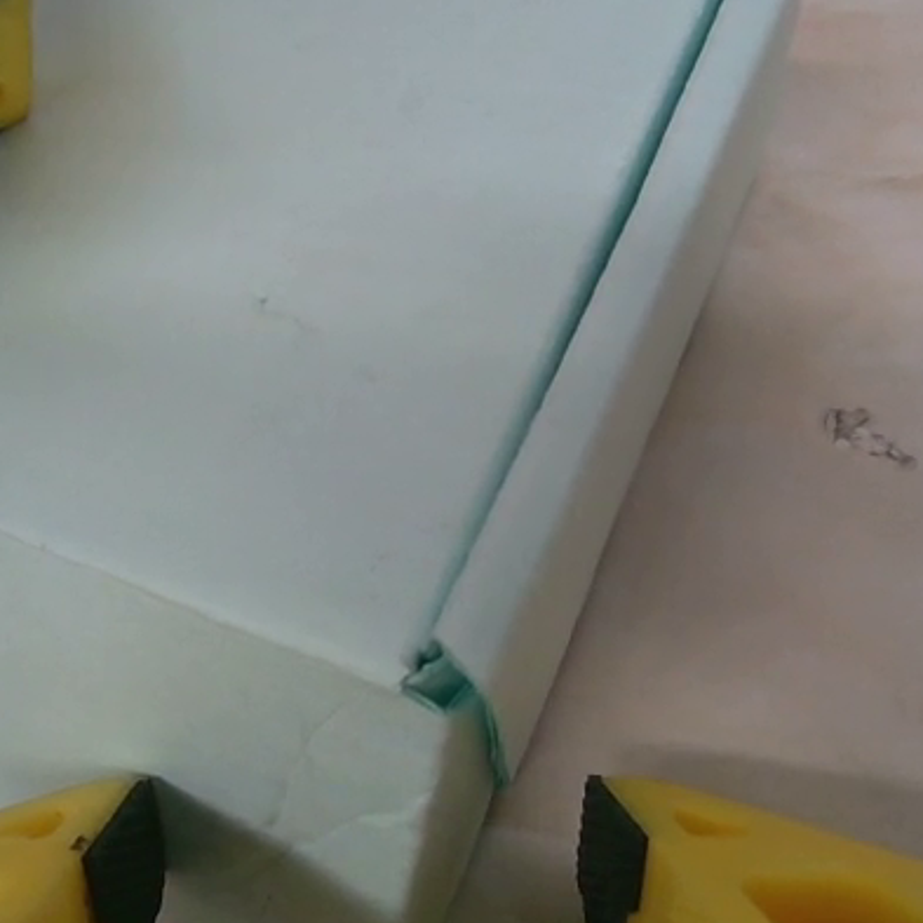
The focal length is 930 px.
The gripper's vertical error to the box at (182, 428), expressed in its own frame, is 38 mm up.
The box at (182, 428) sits 44 mm from the gripper's fingertips.
